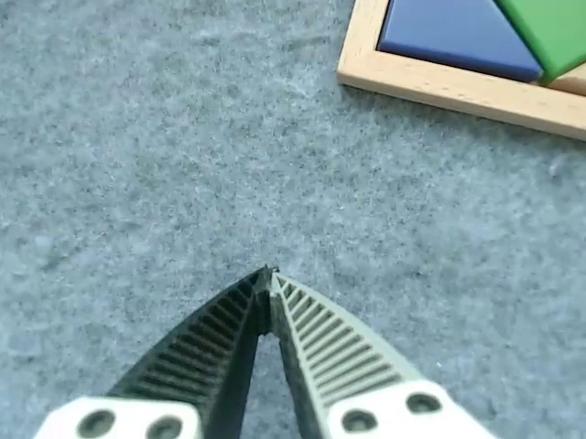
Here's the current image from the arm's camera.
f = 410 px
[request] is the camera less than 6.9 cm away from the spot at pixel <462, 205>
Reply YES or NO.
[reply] NO
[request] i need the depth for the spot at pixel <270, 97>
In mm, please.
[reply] 138
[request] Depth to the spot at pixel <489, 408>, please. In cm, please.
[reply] 12.3
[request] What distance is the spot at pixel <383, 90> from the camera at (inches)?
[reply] 5.1
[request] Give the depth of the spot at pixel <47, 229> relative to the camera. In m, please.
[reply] 0.143
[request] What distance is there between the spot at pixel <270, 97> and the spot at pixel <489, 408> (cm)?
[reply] 11.8
